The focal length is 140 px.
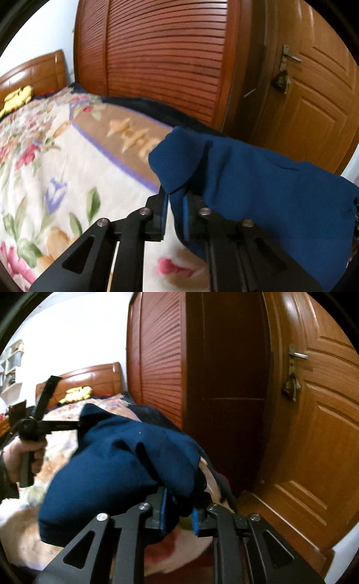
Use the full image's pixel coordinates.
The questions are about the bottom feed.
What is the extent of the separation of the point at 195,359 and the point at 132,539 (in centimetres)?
46.3

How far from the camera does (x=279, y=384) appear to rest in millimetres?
588

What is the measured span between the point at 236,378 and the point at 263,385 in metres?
0.197

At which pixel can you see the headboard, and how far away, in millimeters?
[90,377], 1487 millimeters

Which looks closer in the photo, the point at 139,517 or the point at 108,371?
the point at 139,517

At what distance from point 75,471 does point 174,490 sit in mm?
77

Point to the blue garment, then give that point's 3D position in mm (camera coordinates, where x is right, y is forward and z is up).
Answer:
[116,462], at (-45, 95, -14)

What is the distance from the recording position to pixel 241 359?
463 mm

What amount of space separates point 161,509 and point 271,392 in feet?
2.532

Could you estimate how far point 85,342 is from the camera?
50.77 inches

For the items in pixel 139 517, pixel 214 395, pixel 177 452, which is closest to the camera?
pixel 139 517

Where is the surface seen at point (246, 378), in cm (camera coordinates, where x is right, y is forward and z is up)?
(27.2, 49.5, 26.6)

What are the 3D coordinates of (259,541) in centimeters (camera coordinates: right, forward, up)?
(3.8, 4.7, -4.6)

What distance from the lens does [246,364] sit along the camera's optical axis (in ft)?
1.572

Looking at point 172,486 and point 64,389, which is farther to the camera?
point 64,389

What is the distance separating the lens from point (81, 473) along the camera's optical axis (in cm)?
8.7

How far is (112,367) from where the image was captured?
5.230ft

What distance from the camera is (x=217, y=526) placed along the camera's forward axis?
62 millimetres

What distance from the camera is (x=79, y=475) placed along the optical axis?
8.5 centimetres
